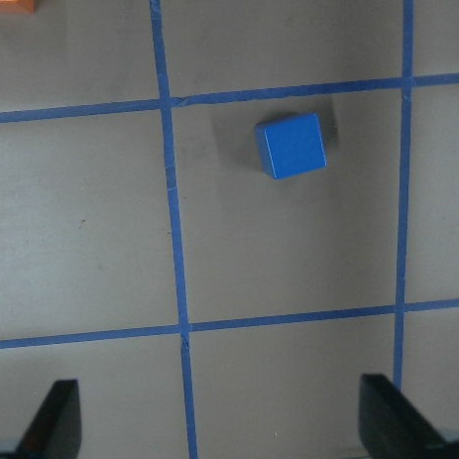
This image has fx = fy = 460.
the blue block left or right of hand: Right
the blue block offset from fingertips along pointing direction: 262 mm
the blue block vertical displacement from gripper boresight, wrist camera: Up by 99 mm
